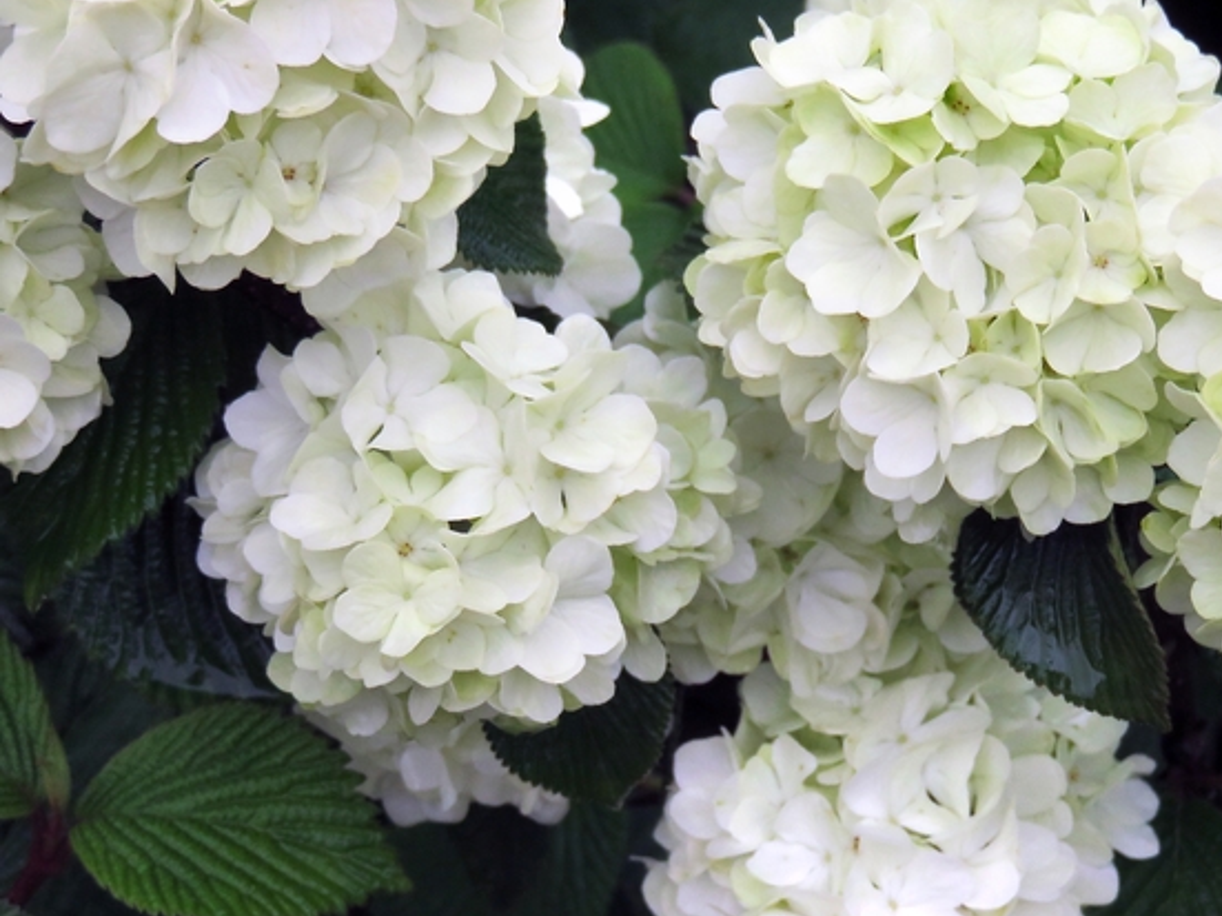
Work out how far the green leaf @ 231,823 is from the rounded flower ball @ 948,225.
I get 14.6 centimeters.
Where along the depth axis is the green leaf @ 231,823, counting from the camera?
The depth is 37.1 centimeters.
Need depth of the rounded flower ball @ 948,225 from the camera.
Close to 32.6 centimeters.
